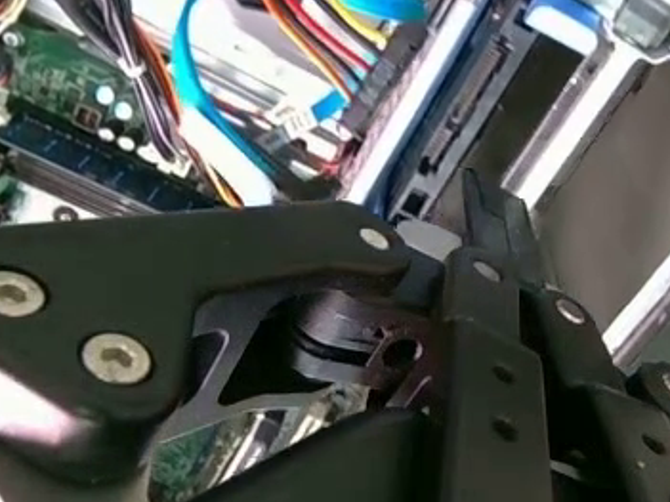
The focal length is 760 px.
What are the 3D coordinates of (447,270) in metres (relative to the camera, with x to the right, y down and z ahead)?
(0.019, 0.003, 0.123)

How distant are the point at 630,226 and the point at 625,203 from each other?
0.016 m

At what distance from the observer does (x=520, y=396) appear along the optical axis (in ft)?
0.288

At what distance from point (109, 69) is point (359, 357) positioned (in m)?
0.263

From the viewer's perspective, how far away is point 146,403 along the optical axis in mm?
71

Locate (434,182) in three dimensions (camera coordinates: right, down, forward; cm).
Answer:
(2.6, -1.8, 19.9)

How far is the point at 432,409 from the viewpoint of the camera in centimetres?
8.7

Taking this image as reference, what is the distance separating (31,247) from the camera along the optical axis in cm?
8.2

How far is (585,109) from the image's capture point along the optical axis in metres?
0.183

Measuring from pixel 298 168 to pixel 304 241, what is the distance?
0.655 ft

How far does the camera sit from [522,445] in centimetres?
7.9

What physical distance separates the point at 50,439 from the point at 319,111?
0.238 m

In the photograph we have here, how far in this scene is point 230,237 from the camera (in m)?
0.099

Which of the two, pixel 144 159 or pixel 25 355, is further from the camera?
pixel 144 159

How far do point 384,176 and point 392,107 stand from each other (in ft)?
0.061

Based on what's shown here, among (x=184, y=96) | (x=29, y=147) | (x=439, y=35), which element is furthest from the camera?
(x=29, y=147)

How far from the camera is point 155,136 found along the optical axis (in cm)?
29.9

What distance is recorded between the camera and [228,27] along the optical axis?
0.341 m

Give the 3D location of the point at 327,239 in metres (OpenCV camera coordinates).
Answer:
(-0.001, -0.002, 0.109)

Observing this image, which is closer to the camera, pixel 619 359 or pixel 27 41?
pixel 619 359

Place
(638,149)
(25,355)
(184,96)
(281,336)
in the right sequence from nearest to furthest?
(25,355) → (281,336) → (184,96) → (638,149)

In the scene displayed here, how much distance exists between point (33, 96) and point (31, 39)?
1.00 inches
